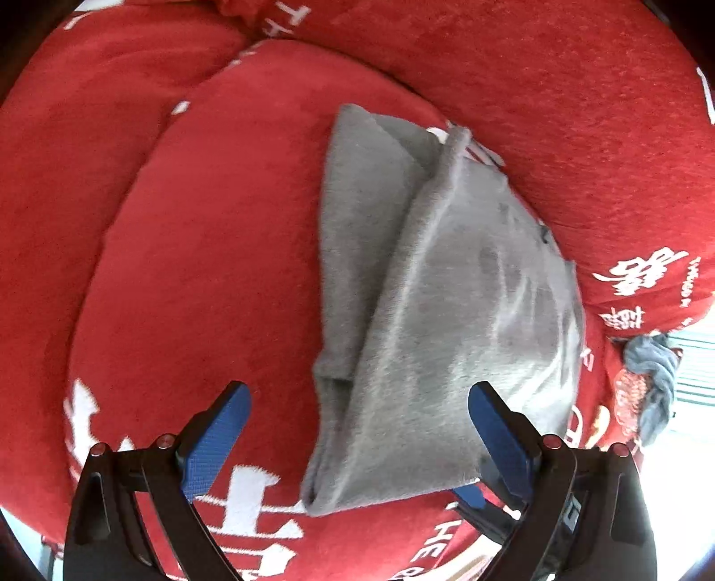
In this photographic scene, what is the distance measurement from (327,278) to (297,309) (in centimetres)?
2.2

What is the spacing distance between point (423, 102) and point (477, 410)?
24.6cm

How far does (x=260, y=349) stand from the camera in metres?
0.124

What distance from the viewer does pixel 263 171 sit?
0.428 feet

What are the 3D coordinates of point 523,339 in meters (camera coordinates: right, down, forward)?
(0.130, 0.029, 0.189)

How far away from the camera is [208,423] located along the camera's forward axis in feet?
0.248

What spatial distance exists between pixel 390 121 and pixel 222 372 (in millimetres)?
181

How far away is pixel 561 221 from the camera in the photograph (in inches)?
10.62

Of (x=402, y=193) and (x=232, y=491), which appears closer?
(x=232, y=491)

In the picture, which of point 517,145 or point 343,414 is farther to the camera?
point 517,145

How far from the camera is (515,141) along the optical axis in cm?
19.4

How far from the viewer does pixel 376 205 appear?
14.4 centimetres

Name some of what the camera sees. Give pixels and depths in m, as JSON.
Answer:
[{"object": "red printed cushion", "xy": [187, 250], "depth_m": 0.112}, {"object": "folded grey garment", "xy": [447, 313], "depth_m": 0.148}]

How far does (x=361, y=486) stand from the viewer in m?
0.124

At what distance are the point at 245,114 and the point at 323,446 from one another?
191 millimetres

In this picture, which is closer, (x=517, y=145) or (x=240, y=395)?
(x=240, y=395)

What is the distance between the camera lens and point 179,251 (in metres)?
0.111

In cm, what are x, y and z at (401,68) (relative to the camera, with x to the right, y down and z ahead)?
(3.6, -20.0, 16.9)
